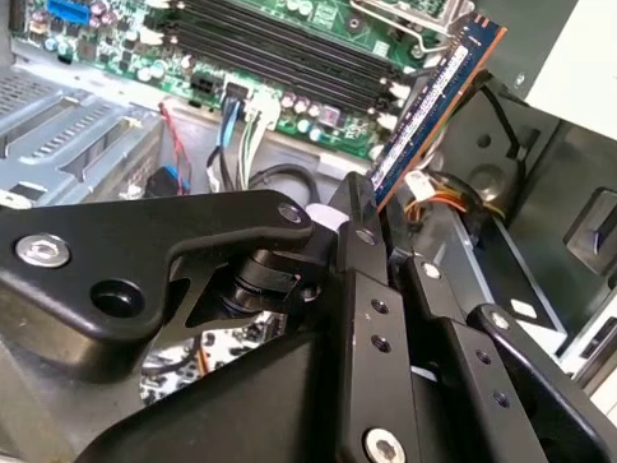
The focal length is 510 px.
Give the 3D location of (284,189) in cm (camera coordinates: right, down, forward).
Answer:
(-1.7, -3.1, 37.5)

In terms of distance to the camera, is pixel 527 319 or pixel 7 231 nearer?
pixel 7 231

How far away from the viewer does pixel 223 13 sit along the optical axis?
0.30 metres

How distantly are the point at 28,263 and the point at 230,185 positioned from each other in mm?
249

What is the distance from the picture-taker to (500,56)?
217 mm

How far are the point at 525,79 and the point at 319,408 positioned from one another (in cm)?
16.3

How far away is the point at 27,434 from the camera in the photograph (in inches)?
2.74

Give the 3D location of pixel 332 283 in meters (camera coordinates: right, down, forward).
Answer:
(0.005, 0.011, 0.103)

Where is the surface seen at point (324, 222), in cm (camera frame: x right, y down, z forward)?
(0.4, -0.2, 12.7)

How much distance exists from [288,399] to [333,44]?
269mm

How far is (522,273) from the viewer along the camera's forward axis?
27.6 cm

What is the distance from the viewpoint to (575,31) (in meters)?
0.17

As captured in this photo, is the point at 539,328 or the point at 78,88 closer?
the point at 539,328

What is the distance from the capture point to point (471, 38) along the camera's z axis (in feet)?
0.42

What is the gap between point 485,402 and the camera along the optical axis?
3.09 inches

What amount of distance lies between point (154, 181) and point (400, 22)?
17.9 centimetres

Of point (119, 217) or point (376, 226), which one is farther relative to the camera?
point (376, 226)

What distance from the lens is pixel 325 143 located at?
1.123 feet

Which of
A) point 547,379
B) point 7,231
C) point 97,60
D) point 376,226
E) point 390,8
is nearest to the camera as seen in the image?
point 7,231

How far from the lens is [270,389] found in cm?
7.4

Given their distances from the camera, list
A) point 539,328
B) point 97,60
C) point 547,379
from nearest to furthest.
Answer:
point 547,379, point 539,328, point 97,60

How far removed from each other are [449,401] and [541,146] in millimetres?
306

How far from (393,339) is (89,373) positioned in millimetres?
47
